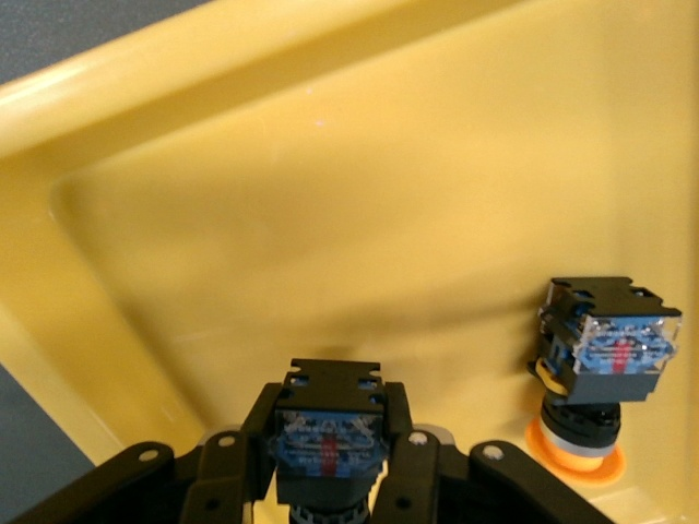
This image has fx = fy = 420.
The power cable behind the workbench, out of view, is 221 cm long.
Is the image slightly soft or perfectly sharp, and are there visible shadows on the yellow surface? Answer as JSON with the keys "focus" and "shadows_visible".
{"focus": "slightly soft", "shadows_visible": true}

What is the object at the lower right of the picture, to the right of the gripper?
It is a push-button switch with an orange end and a black and blue body.

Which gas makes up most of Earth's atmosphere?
Nitrogen

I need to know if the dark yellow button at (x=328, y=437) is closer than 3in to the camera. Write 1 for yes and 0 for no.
0

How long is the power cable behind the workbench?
221 cm

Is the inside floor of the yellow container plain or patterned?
Plain

